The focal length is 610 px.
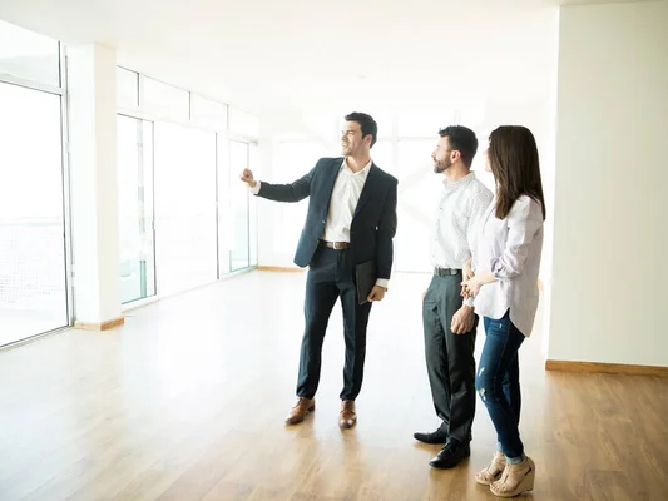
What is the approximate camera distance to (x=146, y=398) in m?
3.76

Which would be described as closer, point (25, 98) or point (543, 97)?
point (25, 98)

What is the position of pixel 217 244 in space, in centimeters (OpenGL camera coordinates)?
(-172, 8, -901)

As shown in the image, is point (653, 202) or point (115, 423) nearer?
point (115, 423)

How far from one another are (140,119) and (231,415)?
446 cm

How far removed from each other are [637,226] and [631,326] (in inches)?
28.4

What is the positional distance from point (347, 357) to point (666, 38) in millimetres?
3134

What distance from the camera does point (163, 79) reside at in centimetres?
720

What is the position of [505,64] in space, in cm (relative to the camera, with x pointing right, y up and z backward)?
(177, 192, -635)

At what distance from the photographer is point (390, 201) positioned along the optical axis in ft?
11.0

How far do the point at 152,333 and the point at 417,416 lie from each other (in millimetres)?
2950

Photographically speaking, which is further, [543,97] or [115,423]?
[543,97]

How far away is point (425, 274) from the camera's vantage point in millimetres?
9974

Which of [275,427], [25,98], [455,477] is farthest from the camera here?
[25,98]

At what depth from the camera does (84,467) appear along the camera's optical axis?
2778mm

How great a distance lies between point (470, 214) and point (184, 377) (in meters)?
2.45

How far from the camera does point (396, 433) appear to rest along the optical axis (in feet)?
10.6

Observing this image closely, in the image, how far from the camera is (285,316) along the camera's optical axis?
21.3ft

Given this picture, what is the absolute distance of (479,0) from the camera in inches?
170

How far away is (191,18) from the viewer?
478 centimetres

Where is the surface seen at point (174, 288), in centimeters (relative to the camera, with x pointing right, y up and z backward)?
(-204, -49, -784)

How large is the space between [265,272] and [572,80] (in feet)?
21.7

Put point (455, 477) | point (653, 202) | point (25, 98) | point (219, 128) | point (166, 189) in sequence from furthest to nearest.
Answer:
point (219, 128) > point (166, 189) > point (25, 98) > point (653, 202) > point (455, 477)
